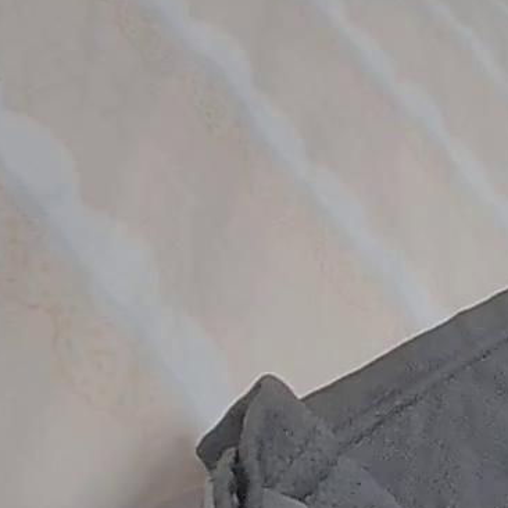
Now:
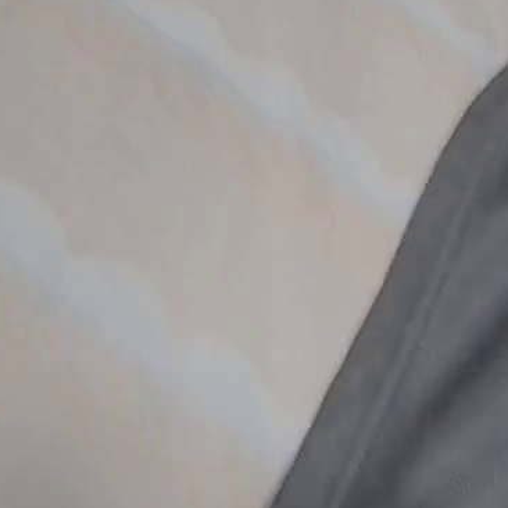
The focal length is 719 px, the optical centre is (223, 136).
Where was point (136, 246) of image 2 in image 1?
out of view
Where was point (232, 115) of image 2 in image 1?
[53, 284]
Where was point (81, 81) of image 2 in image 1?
out of view
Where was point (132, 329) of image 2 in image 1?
out of view
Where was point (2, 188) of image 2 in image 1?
out of view
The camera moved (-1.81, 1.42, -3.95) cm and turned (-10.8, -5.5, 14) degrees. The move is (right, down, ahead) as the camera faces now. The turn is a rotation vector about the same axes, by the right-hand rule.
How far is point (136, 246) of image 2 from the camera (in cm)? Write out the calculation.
In image 1: out of view, so can't triangulate
Depth by eye ≈ 16.1 cm
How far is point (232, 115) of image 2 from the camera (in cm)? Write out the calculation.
In image 1: (53, 284)
Lens distortion: small
Corrected for the turn = (53, 284) rotated by (10.8, 5.5, -14) degrees = (150, 173)
Shift in x = 150 - 232 = -82 px
Pixels from centre = 150 - 223 = -73 px
Depth = (focal length × move right - pixels from centre × move ahead) / shift = (719 × (-1.81) - (-73) × (-3.95)) / (-82) = (-1301.39 - 288.35) / (-82) = -1589.74 / (-82) = 19.4 cm
